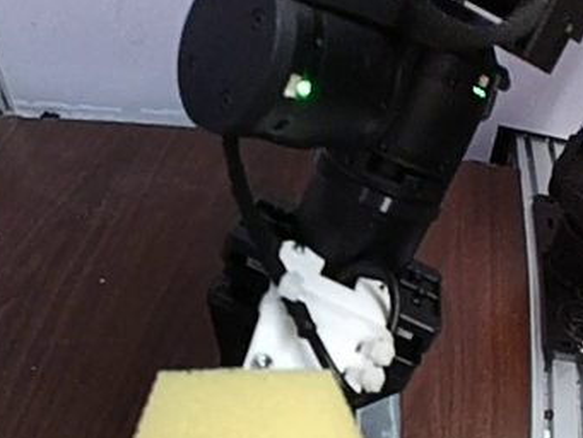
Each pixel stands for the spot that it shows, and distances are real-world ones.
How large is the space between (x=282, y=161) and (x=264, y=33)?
47.0 cm

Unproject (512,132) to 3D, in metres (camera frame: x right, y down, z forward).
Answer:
(0.270, -0.108, 0.668)

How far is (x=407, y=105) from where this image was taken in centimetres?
21.4

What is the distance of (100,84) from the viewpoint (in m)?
0.746

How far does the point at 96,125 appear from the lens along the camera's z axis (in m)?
0.698

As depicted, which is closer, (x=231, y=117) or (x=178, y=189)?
(x=231, y=117)

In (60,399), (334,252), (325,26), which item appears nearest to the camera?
(325,26)

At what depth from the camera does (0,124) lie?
72.3 centimetres

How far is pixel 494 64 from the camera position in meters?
0.223

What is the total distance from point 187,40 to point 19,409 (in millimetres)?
358

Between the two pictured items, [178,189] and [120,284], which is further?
[178,189]

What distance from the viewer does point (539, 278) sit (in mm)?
504

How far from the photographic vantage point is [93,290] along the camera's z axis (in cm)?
50.4

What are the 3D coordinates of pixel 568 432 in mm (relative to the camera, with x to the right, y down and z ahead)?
(219, 159, 392)

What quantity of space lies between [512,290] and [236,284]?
330 mm

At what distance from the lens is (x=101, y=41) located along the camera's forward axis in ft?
2.298

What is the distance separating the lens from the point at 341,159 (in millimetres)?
233

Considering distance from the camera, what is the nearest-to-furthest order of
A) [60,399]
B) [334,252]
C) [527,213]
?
[334,252] → [60,399] → [527,213]

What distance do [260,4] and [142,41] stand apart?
580 mm

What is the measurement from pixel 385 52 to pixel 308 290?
0.292 feet

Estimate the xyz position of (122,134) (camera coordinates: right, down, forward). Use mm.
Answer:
(-206, -106, 683)

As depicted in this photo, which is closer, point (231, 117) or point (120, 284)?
point (231, 117)
